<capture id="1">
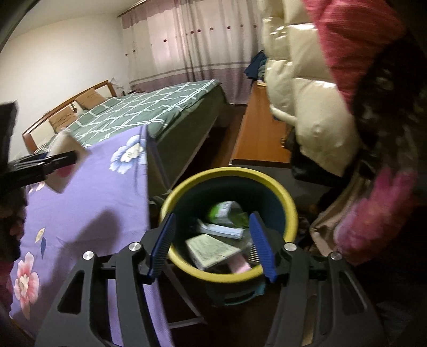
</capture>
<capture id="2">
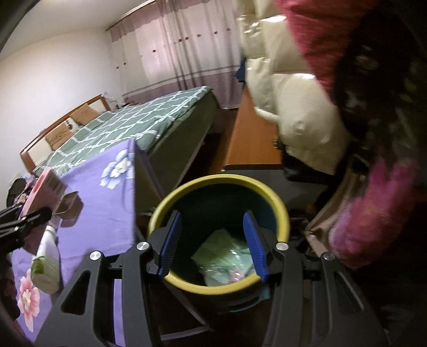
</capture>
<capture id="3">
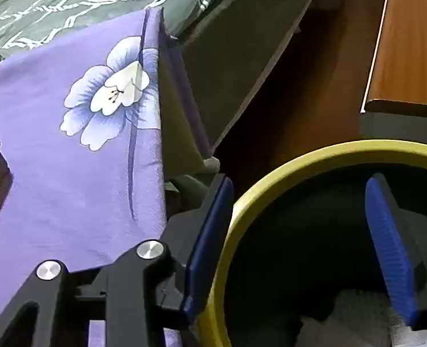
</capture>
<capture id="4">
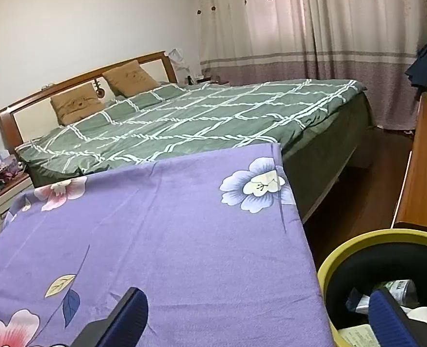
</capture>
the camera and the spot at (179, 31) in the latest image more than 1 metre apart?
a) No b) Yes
b
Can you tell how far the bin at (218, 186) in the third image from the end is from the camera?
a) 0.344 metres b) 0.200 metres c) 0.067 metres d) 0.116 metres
a
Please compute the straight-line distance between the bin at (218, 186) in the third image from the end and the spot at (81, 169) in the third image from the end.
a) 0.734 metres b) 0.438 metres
b
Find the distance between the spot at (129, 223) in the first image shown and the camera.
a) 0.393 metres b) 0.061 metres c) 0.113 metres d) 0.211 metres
d
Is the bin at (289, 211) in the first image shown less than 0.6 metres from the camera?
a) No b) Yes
b
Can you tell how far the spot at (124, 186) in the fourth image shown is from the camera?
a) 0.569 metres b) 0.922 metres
a
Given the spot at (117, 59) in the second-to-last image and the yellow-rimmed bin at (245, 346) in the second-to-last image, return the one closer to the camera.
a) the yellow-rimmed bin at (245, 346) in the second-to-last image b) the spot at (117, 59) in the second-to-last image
a
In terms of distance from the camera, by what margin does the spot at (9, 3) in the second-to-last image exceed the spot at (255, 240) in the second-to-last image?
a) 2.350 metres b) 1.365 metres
b
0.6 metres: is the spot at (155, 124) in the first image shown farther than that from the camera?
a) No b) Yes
b
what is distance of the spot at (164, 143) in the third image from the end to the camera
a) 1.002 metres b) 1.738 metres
a
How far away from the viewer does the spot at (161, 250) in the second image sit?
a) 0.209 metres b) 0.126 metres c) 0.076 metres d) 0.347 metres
c
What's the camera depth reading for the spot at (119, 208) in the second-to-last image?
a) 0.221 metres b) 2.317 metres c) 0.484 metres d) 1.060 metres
a
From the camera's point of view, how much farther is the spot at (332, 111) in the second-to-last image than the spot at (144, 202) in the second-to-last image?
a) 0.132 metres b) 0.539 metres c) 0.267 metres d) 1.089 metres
d
